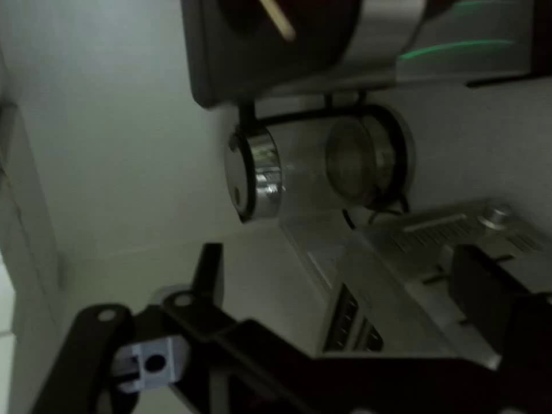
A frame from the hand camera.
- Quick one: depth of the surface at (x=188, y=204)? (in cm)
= 71.7
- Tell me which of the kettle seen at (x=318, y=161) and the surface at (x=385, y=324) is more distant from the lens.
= kettle seen at (x=318, y=161)
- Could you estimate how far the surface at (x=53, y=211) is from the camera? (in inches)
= 24.7
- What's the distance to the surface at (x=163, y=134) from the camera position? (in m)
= 0.626
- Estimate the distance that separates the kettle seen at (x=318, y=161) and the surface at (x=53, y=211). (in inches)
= 16.1
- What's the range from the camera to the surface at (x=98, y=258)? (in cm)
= 71.9
